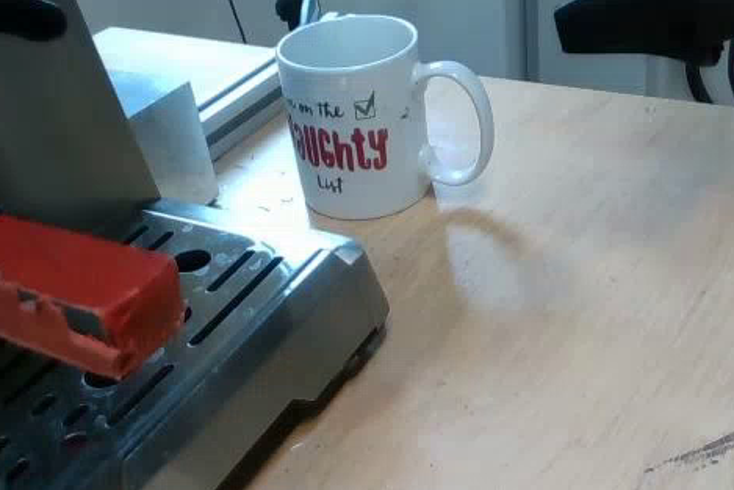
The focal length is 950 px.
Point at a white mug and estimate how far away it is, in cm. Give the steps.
Pixel: (352, 72)
Opposite edges: (292, 131), (485, 89)
Span in the image = sqrt((485 - 292)^2 + (131 - 89)^2) = 198 px
True span: about 11.2 cm
Depth = focal length * true span / span in the image = 950 * 11.2 / 198 = 53.7 cm
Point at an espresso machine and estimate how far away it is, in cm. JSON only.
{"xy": [2, 119], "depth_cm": 39.7}
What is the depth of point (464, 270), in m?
0.507
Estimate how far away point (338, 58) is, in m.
0.576
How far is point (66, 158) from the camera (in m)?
0.434
